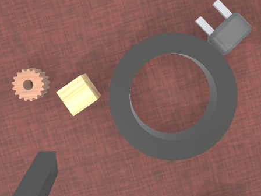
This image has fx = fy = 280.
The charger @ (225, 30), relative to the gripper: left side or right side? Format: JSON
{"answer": "right"}
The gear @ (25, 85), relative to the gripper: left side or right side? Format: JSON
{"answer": "left"}
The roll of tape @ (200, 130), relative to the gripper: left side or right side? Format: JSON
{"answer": "right"}
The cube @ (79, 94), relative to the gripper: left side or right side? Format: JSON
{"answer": "left"}
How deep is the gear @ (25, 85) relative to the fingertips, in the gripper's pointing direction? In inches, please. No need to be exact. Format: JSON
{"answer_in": 5}
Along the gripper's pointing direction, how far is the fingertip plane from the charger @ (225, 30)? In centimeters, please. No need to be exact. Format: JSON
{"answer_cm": 14}
